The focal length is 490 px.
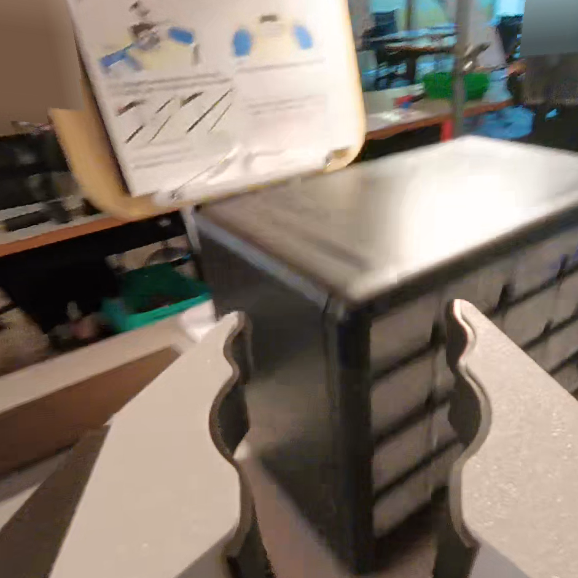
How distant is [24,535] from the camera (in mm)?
72

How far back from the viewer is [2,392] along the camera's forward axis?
1.793ft

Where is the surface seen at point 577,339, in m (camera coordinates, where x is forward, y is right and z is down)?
(0.356, 0.225, 0.040)

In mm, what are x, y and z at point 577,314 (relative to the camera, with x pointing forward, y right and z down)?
(353, 221, 20)

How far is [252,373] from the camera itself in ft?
1.078

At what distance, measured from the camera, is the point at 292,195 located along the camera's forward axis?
33.5 cm

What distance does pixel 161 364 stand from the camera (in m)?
0.562

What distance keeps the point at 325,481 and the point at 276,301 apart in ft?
0.374

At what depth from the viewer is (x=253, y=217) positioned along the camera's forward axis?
0.303m

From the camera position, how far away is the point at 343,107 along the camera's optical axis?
2.091 ft

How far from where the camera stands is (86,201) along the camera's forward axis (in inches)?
66.29

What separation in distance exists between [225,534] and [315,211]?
249mm

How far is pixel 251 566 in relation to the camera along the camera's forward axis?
0.233ft

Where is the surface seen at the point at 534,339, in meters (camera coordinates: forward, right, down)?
(0.333, 0.177, 0.037)
